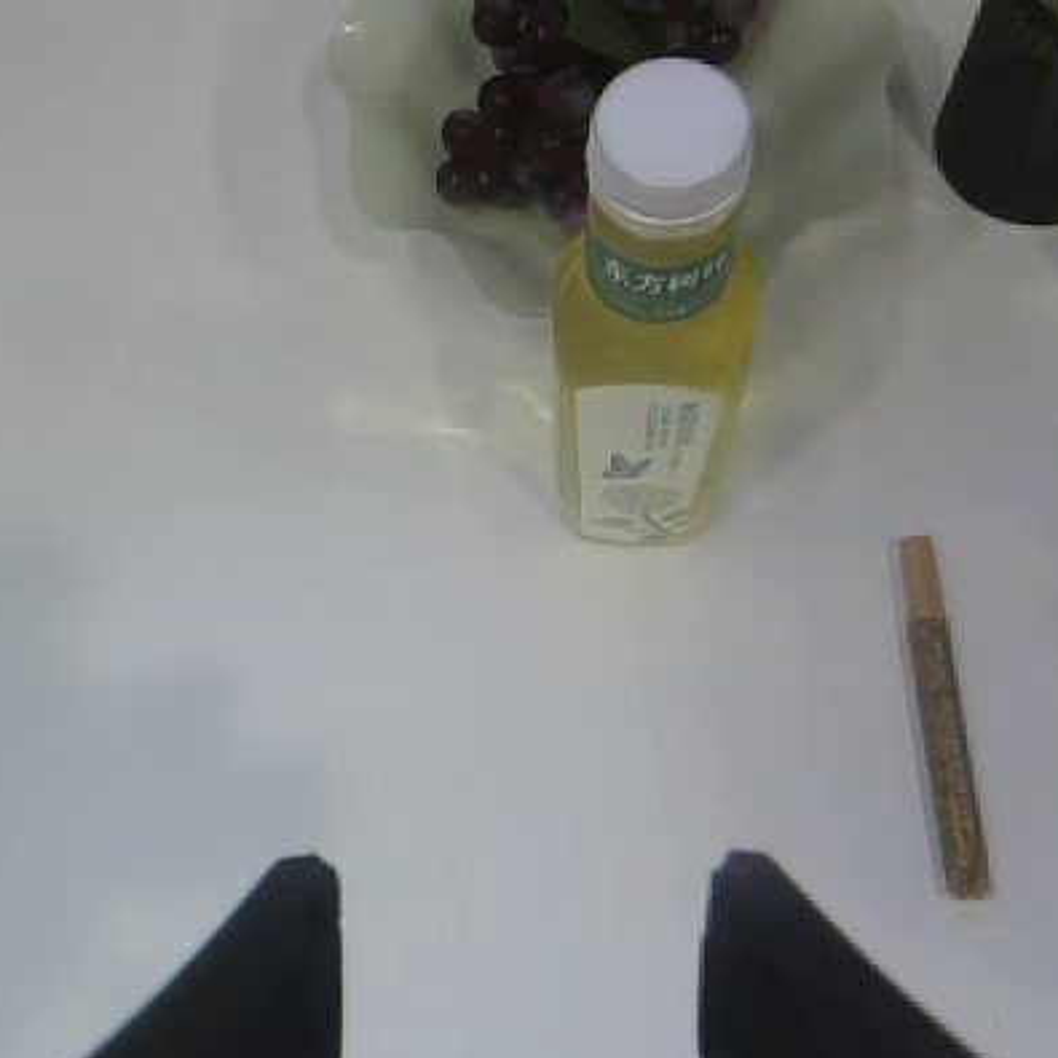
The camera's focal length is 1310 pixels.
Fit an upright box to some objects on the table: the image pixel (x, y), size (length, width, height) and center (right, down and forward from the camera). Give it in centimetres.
yellow juice bottle: [657, 304]; [5.6, 5.1, 20.0]; [3.8, -5.0, 41.4] cm

